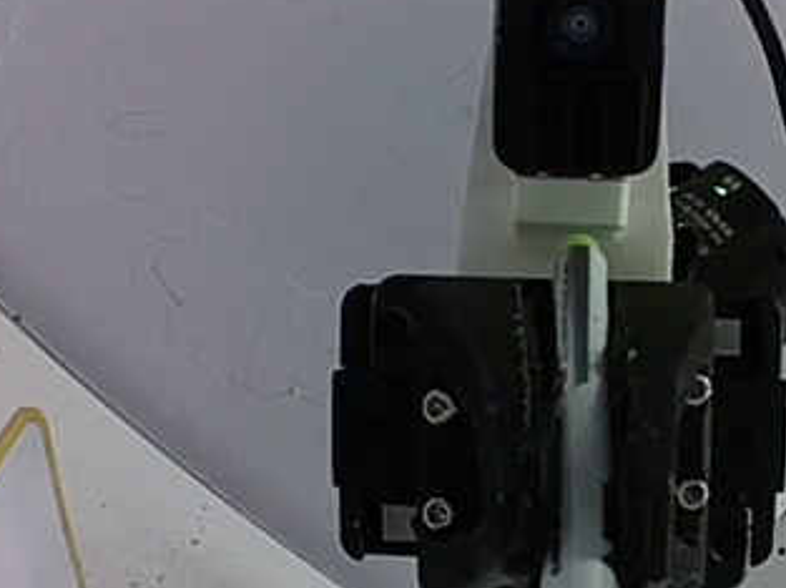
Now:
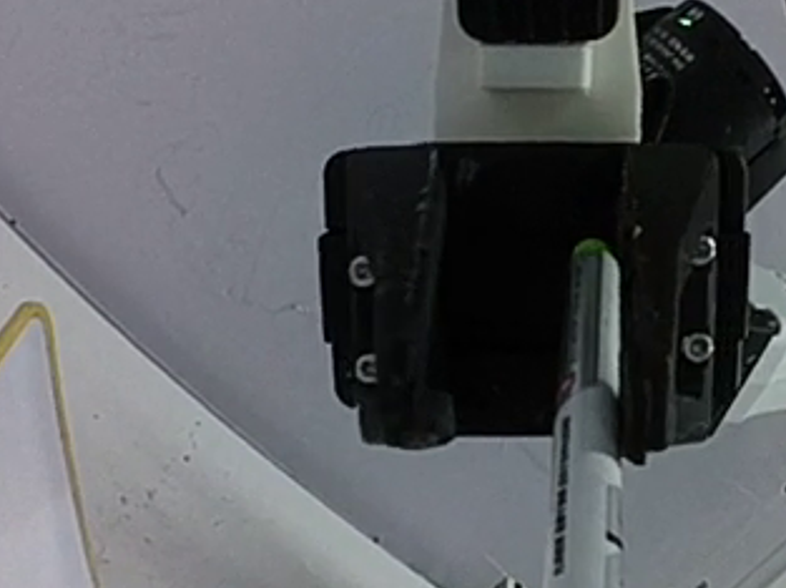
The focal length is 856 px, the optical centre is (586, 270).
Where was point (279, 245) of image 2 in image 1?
[275, 331]
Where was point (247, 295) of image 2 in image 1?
[246, 381]
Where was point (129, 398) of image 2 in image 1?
[136, 486]
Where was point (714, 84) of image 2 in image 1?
moved
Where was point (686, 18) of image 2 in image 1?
moved
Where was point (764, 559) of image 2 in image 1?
out of view
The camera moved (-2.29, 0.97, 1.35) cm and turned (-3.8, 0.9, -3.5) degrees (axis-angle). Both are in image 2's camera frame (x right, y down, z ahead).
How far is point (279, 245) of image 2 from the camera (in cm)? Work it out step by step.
In image 1: (275, 331)
Lens distortion: too large to triangulate
Depth ≈ 66.0 cm
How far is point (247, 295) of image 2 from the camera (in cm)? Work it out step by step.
In image 1: (246, 381)
Lens distortion: too large to triangulate
Depth ≈ 66.8 cm
